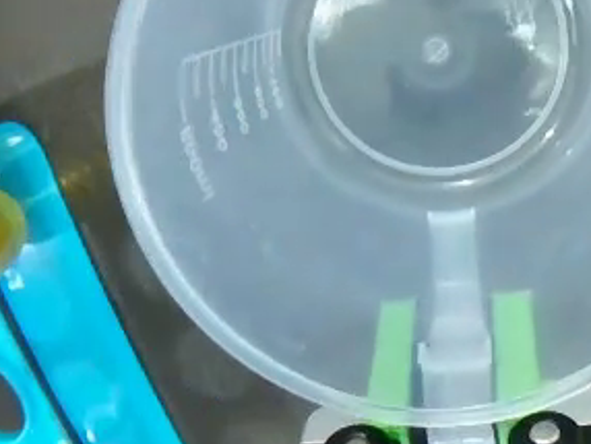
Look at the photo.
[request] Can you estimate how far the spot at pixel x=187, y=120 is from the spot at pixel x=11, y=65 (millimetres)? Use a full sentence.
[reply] From the spot at pixel x=11, y=65 to the spot at pixel x=187, y=120 it is 137 millimetres.
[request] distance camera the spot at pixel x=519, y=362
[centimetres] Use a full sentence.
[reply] The range from the camera to the spot at pixel x=519, y=362 is 11.7 centimetres.
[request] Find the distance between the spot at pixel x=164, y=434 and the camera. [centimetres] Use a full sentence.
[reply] Measured from the camera, the spot at pixel x=164, y=434 is 25.5 centimetres away.
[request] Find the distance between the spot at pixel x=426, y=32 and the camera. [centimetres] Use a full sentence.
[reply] The spot at pixel x=426, y=32 is at a depth of 18.9 centimetres.
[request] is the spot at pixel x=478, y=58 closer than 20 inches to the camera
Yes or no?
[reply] Yes
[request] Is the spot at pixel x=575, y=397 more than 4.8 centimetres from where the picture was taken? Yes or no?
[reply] Yes
